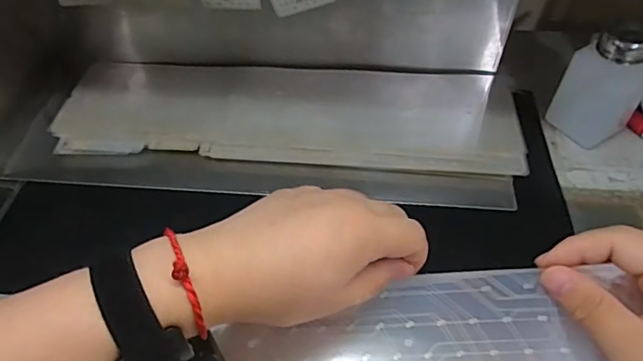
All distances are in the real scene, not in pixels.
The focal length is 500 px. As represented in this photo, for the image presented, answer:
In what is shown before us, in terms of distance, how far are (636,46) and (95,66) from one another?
1.726 ft

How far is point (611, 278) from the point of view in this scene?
27.8 cm

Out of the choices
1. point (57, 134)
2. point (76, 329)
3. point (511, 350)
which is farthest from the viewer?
point (57, 134)

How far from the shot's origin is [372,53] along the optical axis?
536 millimetres

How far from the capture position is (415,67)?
1.779 feet

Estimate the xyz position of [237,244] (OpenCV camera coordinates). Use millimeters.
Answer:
(-44, 34, 257)

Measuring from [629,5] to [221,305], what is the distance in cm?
60.2

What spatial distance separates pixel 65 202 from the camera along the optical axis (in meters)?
0.446

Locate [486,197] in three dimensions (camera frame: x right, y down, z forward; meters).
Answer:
(0.139, 0.015, 0.439)

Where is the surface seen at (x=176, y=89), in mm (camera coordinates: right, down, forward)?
(-155, -96, 531)

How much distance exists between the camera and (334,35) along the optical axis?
52.2cm

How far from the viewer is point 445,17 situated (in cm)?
49.7

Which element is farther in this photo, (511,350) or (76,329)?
(511,350)

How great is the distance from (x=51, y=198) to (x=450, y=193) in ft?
1.159

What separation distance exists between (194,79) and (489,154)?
313 mm

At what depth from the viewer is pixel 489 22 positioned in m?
0.495

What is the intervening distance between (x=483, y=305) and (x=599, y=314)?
6.1 centimetres

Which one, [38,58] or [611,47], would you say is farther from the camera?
[38,58]

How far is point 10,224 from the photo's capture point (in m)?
0.422

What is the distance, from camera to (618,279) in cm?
27.8

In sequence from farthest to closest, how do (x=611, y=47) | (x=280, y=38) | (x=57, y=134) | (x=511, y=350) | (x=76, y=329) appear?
(x=280, y=38), (x=57, y=134), (x=611, y=47), (x=511, y=350), (x=76, y=329)

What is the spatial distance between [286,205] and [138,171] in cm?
23.6

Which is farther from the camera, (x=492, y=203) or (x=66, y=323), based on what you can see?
(x=492, y=203)
